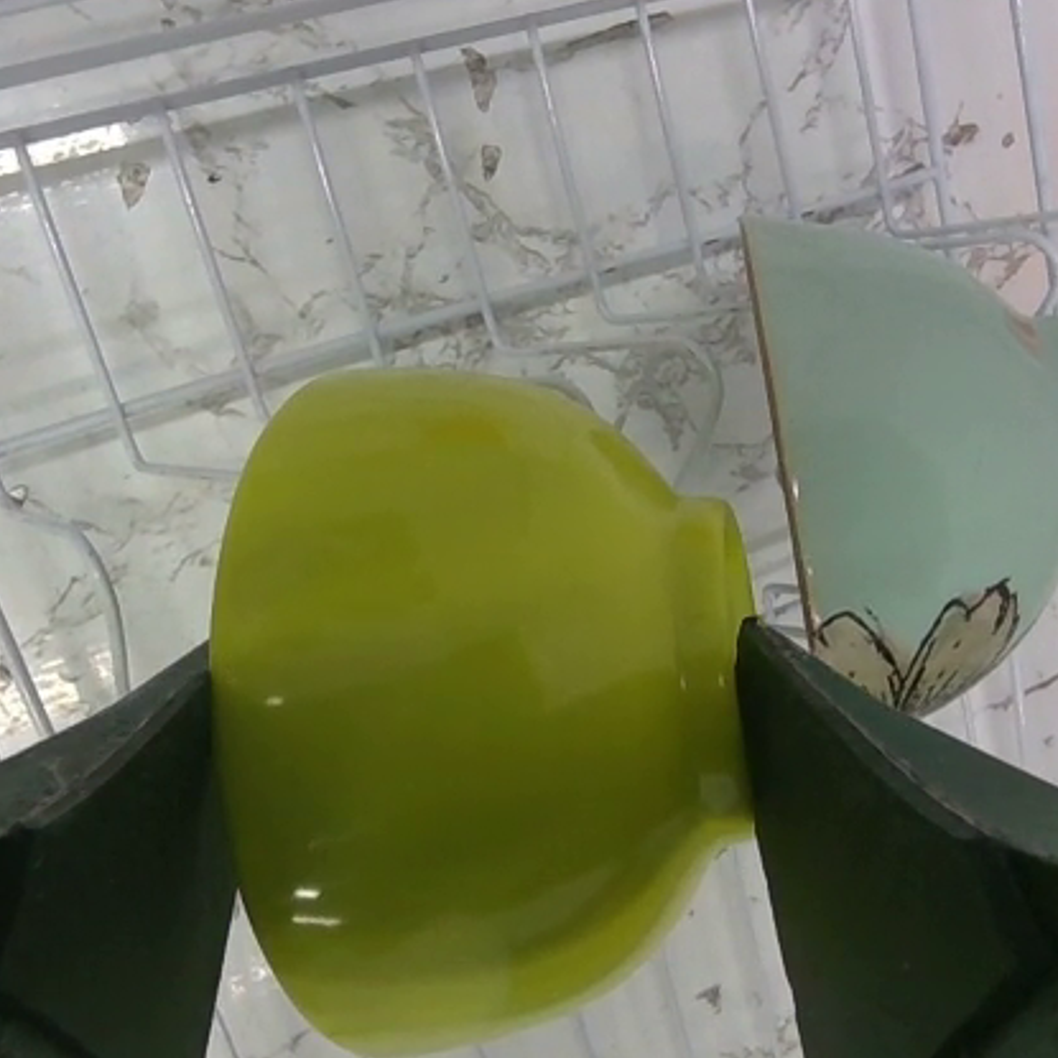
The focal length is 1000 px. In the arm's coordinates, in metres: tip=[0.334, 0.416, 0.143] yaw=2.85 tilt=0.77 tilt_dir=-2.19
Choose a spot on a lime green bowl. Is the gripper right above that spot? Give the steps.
Lime green bowl: at (475, 615)
Spot straight below the gripper: (500, 654)
Gap right in the picture ~ -0.009 m
Gap up in the picture ~ 0.011 m
Picture right, in the arm's axes = (cos(yaw), sin(yaw)) = (cos(2.85), sin(2.85)) = (-0.958, 0.287)
Picture up, in the arm's axes = (-sin(yaw), cos(yaw)) = (-0.287, -0.958)
Move = gap right * picture right + gap up * picture up = -0.009 * (-0.958, 0.287) + 0.011 * (-0.287, -0.958) = (0.005, -0.013) m
Goal = tip + move = (0.334, 0.416) + (0.005, -0.013) = (0.339, 0.403) m
Distance to move = sqrt(0.005**2 + (-0.013)**2) = 0.014 m
Lined up (within 0.02 m)? 0.014 < 0.02, so yes
